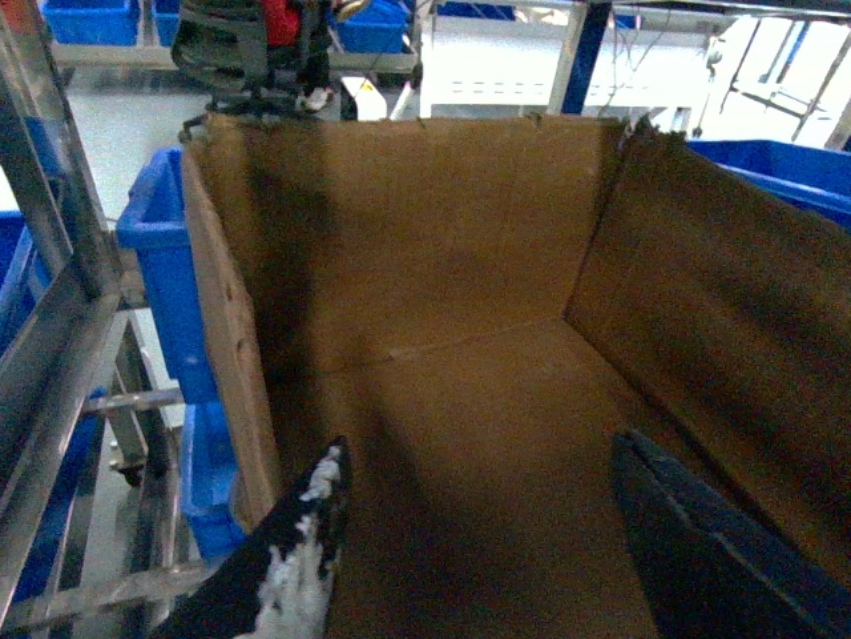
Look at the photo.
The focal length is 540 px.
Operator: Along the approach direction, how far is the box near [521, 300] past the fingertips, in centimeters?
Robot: ~35.1 cm
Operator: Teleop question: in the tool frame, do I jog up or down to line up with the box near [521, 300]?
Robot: down
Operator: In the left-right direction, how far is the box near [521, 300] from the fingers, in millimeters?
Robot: 66 mm right
